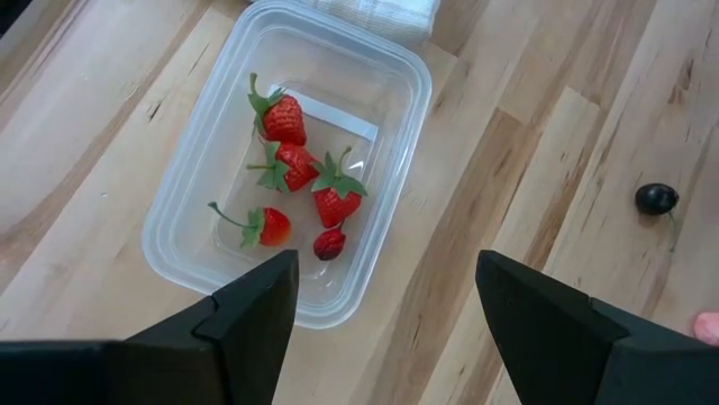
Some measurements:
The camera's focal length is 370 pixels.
the spot at pixel column 382, row 118 depth value: 27 cm
Euclidean distance the spot at pixel column 301, row 226 to the spot at pixel column 52, row 43: 21 cm
farther of the spot at pixel column 245, row 98 and the spot at pixel column 446, row 135: The spot at pixel column 446, row 135
range to the spot at pixel column 301, row 226: 25 cm
the spot at pixel column 522, row 374 to the spot at pixel column 382, row 118 straight line: 22 cm
sensor-to-spot at pixel column 399, row 338 distance: 25 cm
